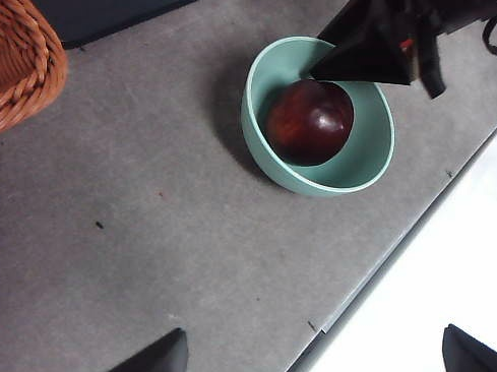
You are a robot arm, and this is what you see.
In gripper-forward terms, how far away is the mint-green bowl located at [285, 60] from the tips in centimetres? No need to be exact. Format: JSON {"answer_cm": 26}
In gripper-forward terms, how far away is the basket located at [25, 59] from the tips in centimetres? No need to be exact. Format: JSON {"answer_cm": 15}
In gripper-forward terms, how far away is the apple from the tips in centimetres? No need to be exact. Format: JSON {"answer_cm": 22}
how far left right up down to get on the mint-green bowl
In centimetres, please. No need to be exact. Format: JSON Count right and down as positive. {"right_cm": -2, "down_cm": -7}
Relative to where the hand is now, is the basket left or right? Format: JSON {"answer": "left"}
